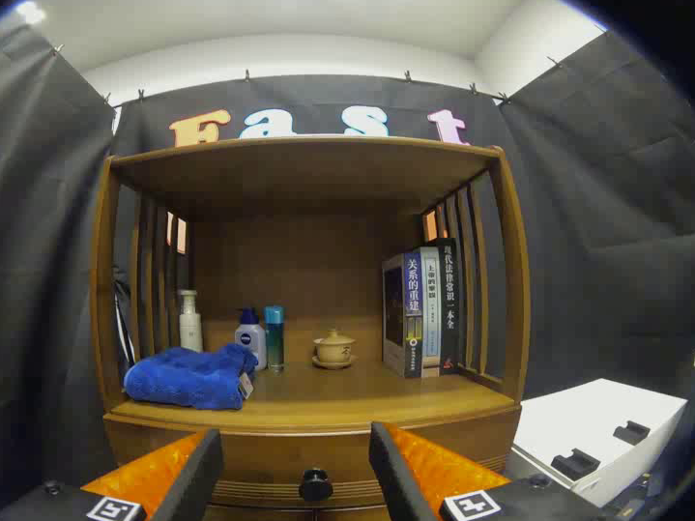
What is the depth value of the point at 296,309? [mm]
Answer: approximately 656 millimeters
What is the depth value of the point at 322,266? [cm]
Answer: approximately 67 centimeters
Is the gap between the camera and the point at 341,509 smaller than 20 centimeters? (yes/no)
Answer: no
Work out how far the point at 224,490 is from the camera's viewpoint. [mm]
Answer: approximately 259 millimeters
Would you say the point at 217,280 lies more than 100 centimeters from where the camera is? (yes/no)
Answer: no
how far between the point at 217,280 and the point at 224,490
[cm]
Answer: approximately 50 centimeters
